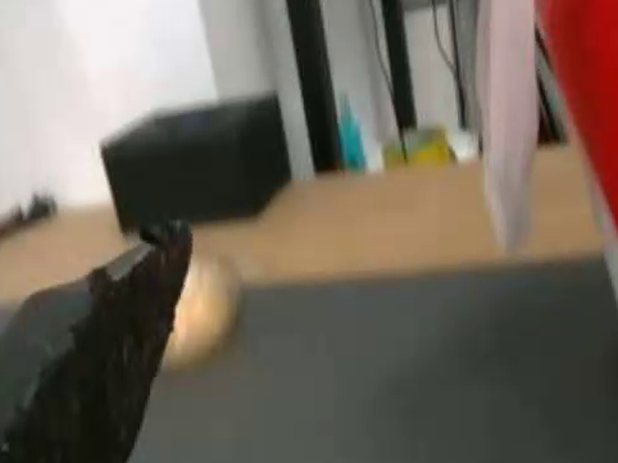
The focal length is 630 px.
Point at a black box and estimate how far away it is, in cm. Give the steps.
Pixel: (214, 162)
Edges: (108, 179), (286, 152)
Size in the image = sqrt((286 - 108)^2 + (179 - 152)^2) = 180 px
Physical size ≈ 22.7 cm
Depth = focal length * physical size / size in the image = 630 * 22.7 / 180 = 79.5 cm
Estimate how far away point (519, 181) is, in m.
0.249
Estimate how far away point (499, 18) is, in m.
0.221
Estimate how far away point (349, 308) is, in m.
0.560
